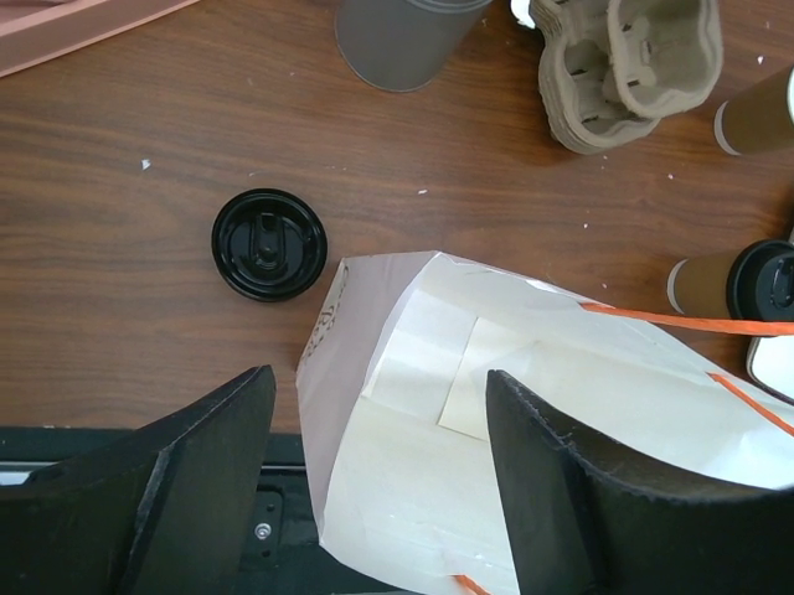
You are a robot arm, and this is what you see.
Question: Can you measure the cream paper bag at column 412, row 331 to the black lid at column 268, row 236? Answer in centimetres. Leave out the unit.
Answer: 15.3

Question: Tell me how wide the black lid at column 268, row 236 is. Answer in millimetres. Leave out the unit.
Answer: 88

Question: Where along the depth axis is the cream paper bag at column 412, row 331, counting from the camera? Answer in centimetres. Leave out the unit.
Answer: 44.7

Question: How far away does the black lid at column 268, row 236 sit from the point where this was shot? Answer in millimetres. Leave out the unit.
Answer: 393

